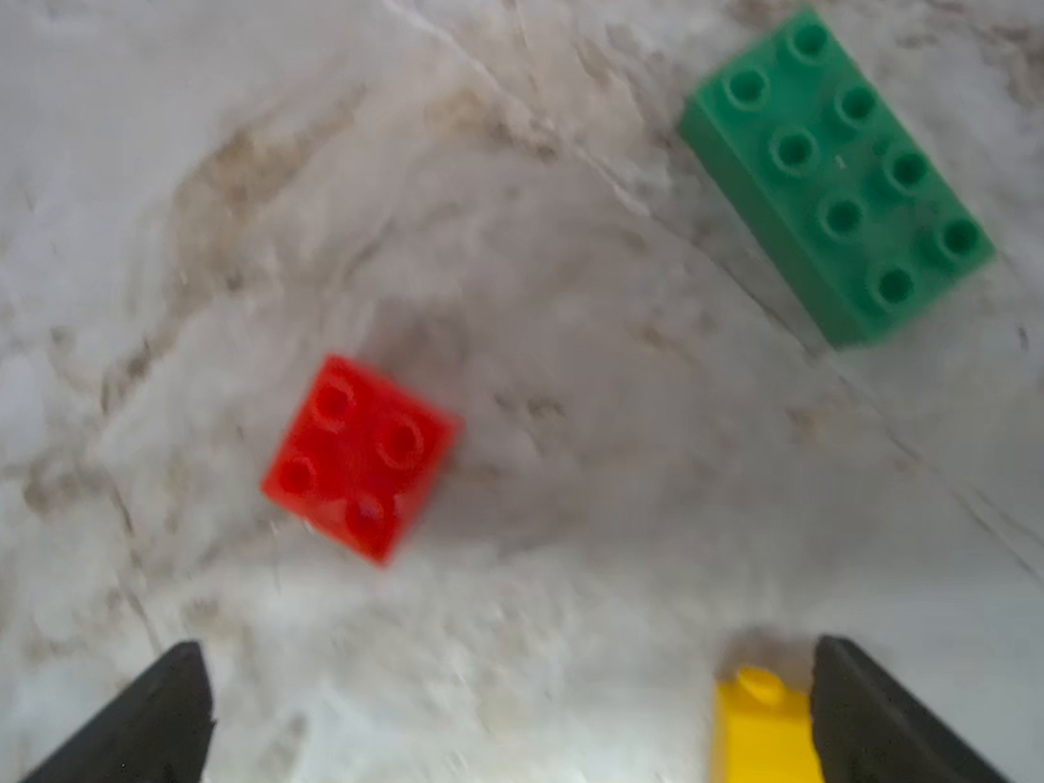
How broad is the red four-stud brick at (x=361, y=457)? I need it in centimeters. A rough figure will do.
About 3 cm

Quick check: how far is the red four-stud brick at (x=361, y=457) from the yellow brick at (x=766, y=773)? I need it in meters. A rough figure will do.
About 0.10 m

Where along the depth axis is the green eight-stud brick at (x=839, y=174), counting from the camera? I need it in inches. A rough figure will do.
About 5 in

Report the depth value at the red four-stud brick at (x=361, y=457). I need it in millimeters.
About 135 mm

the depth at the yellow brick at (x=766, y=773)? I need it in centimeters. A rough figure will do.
About 13 cm

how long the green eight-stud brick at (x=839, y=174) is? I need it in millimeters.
About 62 mm

